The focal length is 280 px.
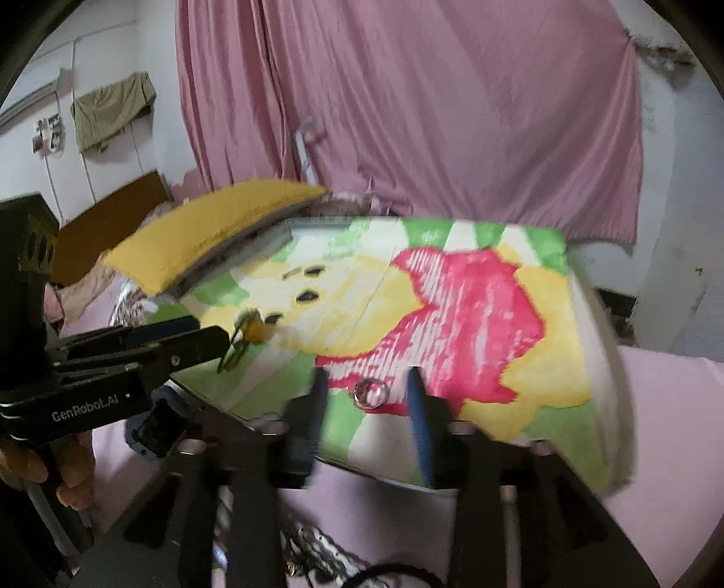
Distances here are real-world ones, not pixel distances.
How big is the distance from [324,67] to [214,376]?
1327mm

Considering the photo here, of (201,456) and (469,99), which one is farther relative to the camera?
(469,99)

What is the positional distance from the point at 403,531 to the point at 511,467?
7.8cm

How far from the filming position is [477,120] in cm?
82.3

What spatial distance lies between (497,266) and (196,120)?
195.2 cm

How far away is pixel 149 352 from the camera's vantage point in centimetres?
10.1

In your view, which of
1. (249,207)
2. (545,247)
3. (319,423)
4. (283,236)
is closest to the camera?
(319,423)

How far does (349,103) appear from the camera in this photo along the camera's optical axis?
38.83 inches

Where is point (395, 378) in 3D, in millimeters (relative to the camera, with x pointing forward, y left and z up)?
(174, -20, -47)

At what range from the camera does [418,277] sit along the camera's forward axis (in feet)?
0.865

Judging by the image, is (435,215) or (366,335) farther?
(435,215)

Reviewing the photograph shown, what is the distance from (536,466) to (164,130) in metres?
2.640

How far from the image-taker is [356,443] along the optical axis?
14.2 centimetres

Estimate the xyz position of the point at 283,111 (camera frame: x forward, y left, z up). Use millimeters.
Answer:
(1071, 393, 941)

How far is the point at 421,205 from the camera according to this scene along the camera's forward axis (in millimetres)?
1209

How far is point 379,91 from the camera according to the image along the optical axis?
904 millimetres

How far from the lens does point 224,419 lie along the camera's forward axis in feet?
0.538
